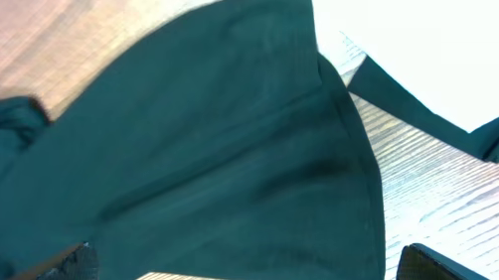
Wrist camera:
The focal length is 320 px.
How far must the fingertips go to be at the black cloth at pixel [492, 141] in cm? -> 29.5 centimeters
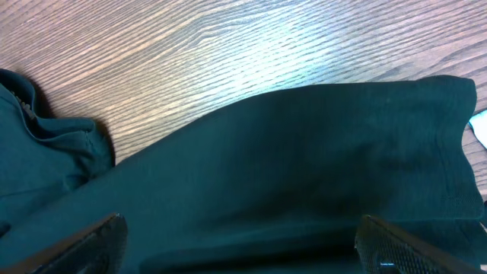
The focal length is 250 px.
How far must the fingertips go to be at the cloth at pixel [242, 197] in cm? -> 13.9 centimeters
